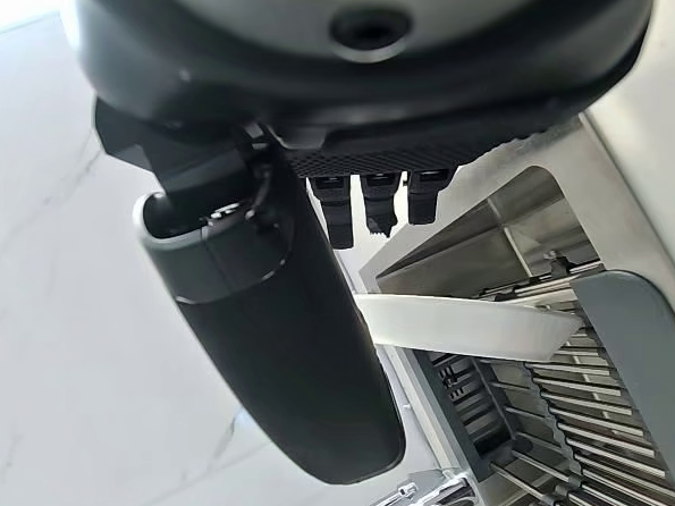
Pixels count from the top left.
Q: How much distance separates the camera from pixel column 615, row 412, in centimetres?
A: about 21.9 centimetres
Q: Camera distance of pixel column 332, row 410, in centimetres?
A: about 6.5 centimetres
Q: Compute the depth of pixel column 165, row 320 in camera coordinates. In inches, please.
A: about 19.1 inches
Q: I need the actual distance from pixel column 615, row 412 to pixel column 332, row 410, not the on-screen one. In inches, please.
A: about 9.7 inches
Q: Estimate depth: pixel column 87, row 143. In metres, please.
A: about 0.512 metres
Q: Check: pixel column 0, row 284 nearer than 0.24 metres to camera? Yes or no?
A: no
